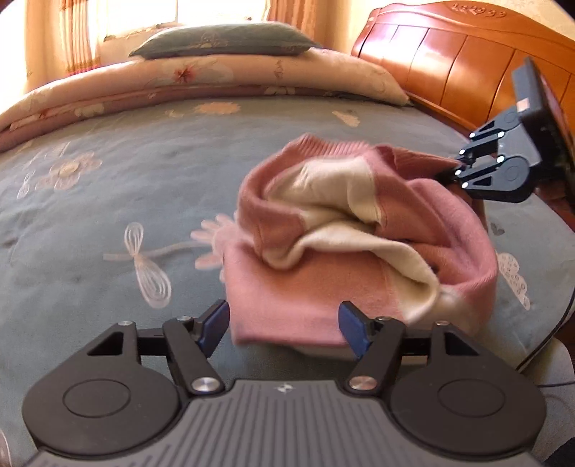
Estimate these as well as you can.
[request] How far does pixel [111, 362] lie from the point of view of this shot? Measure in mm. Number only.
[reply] 61
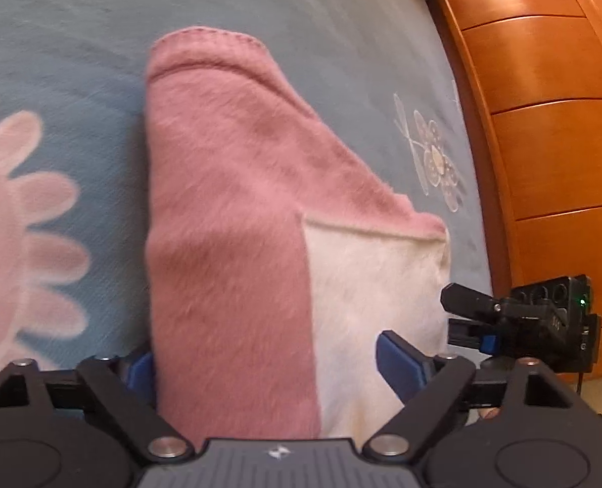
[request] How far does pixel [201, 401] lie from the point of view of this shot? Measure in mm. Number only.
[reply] 102
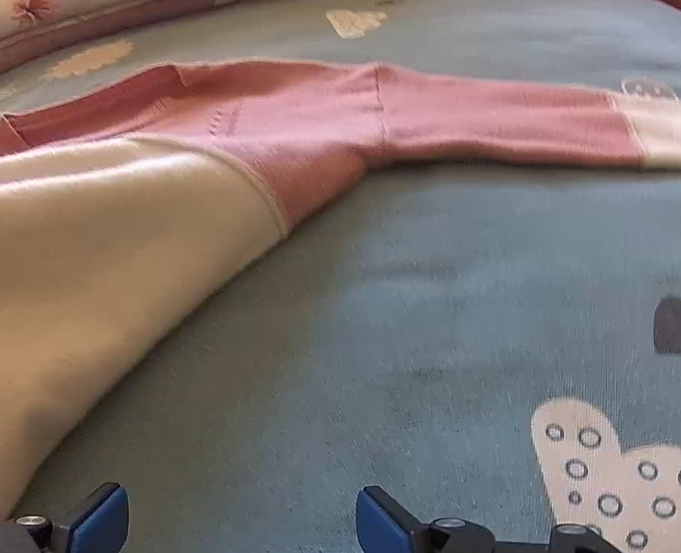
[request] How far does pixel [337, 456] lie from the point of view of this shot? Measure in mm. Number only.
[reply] 184
